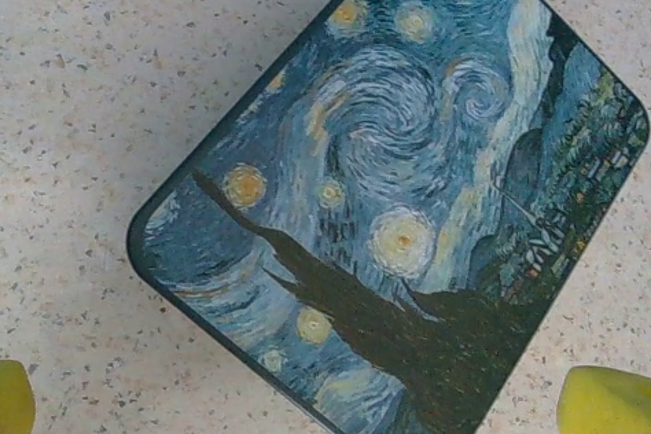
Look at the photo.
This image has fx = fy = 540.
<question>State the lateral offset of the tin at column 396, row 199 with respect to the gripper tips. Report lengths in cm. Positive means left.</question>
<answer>-3.3</answer>
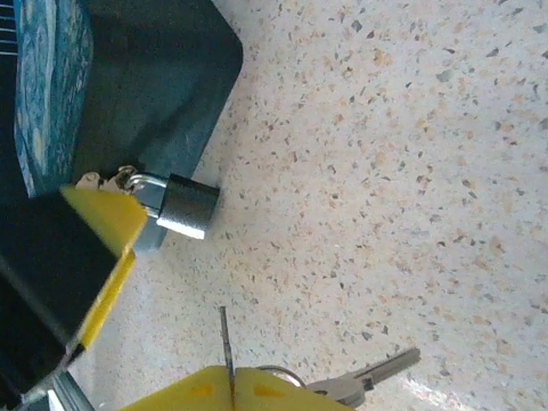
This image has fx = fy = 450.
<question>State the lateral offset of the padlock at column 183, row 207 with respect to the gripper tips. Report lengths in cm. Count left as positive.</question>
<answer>2.5</answer>
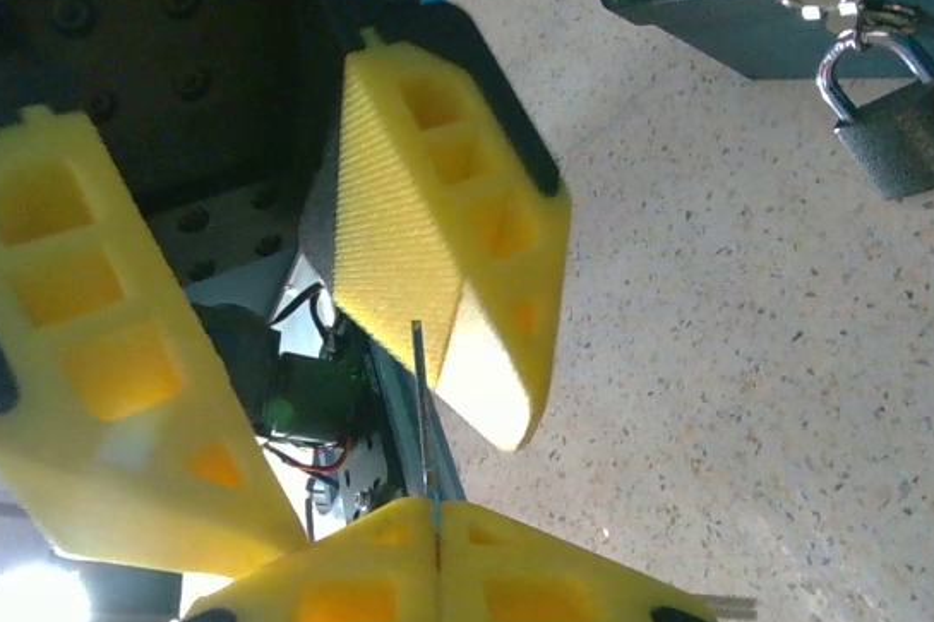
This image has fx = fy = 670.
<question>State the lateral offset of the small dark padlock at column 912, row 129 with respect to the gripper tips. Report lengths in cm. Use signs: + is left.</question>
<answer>-12.9</answer>
